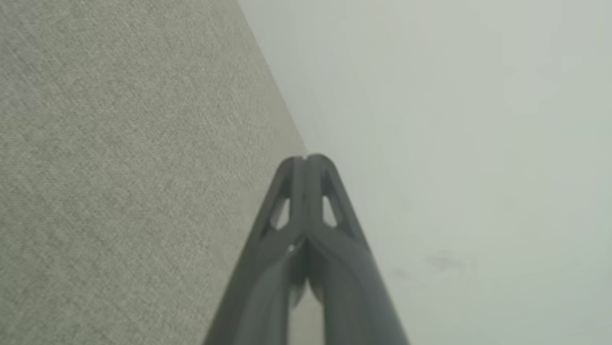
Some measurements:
Input: What's the distance between pixel (478, 136) and pixel (141, 58) in centimetres? A rough figure will do. Tell me briefly.
Output: My estimate is 60 centimeters.
Input: What's the distance from my viewpoint to pixel (488, 240) in centimetres? A rough figure will do. Tell me briefly.
Output: Estimated at 88 centimeters.
Input: what depth is pixel (478, 136) at
Give it in centimetres. A rough figure will do. Tell me briefly.
Output: Depth: 72 centimeters.
Input: Check: pixel (372, 194) nearer than 50 centimeters to camera? True or false?
Output: false
Input: How far into the scene is pixel (141, 58), counting from the camera in centimetres? A rough figure will do. Tell me briefly.
Output: That's 25 centimeters.
Input: Where along the depth axis is pixel (367, 89), counting from the camera in centimetres? A rough figure will do. Tell me briefly.
Output: About 68 centimeters from the camera.
